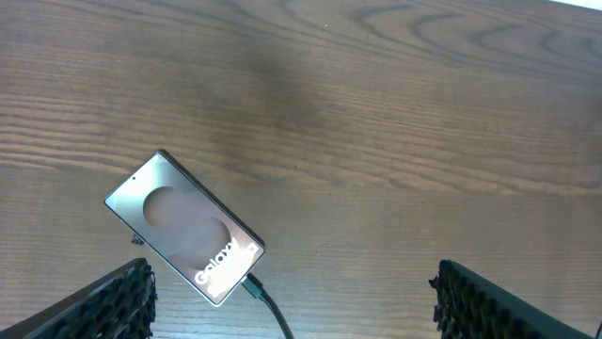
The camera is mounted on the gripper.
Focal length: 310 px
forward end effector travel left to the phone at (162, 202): 21 cm
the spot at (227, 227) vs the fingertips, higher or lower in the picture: higher
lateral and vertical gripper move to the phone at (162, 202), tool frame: 15 cm to the left, 10 cm down
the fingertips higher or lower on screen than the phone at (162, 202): lower
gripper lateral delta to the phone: 15 cm to the left
